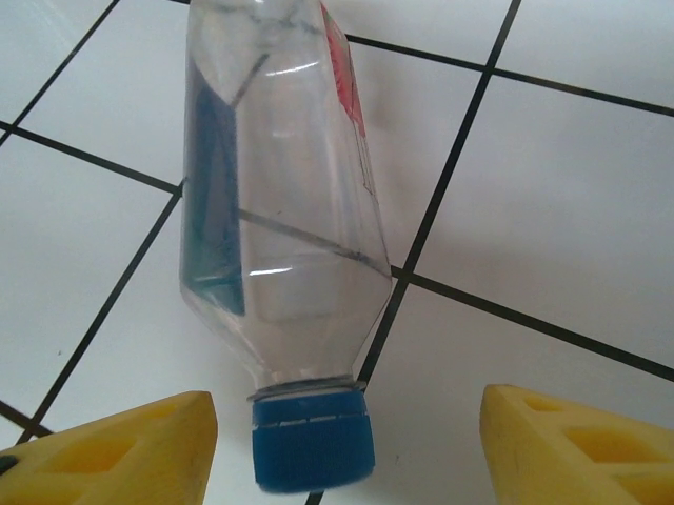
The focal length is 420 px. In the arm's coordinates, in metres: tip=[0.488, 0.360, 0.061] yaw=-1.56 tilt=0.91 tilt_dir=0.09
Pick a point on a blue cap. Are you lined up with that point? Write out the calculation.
Blue cap: pixel (311, 442)
Spot straight below the gripper: (346, 410)
Gap right in the image ≈ -0.007 m
Gap up in the image ≈ -0.007 m
Image right, in the arm's axes = (cos(yaw), sin(yaw)) = (cos(-1.56), sin(-1.56)) = (0.011, -1.000)
Image up, in the arm's axes = (-sin(yaw), cos(yaw)) = (1.000, 0.011)
Move = gap right · image right + gap up · image up = -0.007 · (0.011, -1.000) + (-0.007) · (1.000, 0.011) = (-0.007, 0.007) m
New position = tip + move = (0.488, 0.360) + (-0.007, 0.007) = (0.481, 0.367) m
Length of the move = √((-0.007)² + 0.007²) = 0.010 m
Lined up (within 0.02 m)? 0.010 < 0.02, so yes
